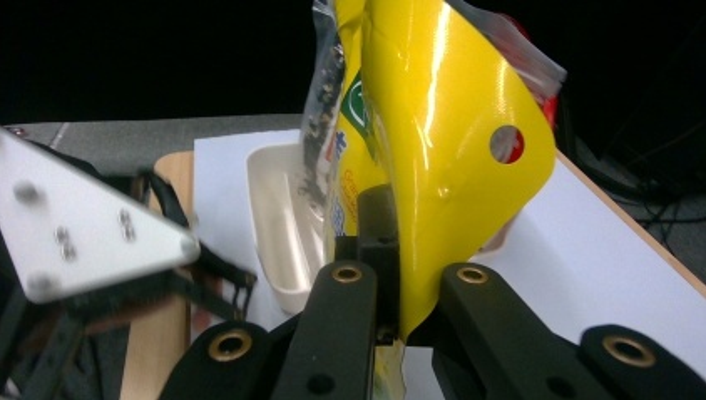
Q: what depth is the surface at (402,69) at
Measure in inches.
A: I'd say 4 inches.
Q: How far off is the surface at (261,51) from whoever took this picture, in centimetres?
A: Somewhere near 123 centimetres.
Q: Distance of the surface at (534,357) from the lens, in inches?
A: Somewhere near 2 inches.
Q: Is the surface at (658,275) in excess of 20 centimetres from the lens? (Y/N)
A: Y
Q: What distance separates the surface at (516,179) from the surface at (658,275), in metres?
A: Around 0.42 metres.
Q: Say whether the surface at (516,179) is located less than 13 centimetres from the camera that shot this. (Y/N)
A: Y
